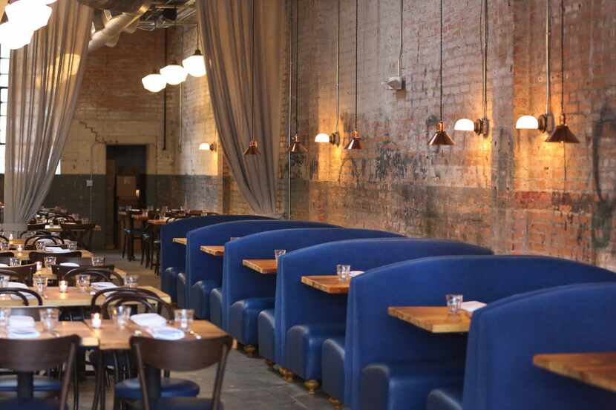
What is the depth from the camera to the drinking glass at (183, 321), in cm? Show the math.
Edge pixels: (185, 308), (185, 330)
True size across the line of sight ≈ 11.2 cm
Apparent size = 330 - 308 = 22 px
Focal length ≈ 950 px
Depth = focal length · true size / apparent size = 950 · 11.2 / 22 = 483.6 cm
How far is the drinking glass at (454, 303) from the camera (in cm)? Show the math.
Edge pixels: (454, 294), (454, 313)
True size across the line of sight ≈ 10.5 cm
Apparent size = 313 - 294 = 19 px
Depth = focal length · true size / apparent size = 950 · 10.5 / 19 = 525.0 cm
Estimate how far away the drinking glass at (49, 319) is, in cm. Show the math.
Edge pixels: (49, 307), (49, 331)
True size across the line of sight ≈ 12.0 cm
Apparent size = 331 - 307 = 24 px
Depth = focal length · true size / apparent size = 950 · 12.0 / 24 = 475.0 cm
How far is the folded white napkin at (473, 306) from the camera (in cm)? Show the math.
Edge pixels: (461, 307), (486, 305)
True size across the line of sight ≈ 14.0 cm
Apparent size = √((486 - 461)² + (307 - 305)²) = 25 px
Depth = focal length · true size / apparent size = 950 · 14.0 / 25 = 532.0 cm
